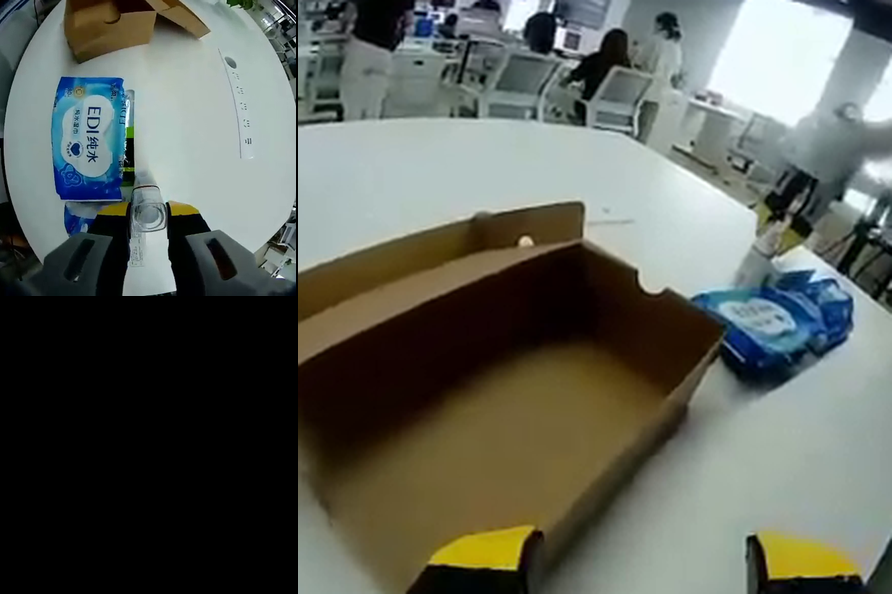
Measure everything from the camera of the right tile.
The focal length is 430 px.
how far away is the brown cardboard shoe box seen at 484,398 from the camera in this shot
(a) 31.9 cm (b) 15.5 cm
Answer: (a)
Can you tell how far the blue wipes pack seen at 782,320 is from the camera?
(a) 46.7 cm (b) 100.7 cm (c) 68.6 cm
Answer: (a)
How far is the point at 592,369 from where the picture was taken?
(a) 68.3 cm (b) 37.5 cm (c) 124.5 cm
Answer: (b)
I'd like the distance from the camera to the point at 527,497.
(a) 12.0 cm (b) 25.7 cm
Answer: (b)
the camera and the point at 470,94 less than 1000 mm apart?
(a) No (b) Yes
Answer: (a)
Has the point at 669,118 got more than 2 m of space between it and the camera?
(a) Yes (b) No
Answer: (a)
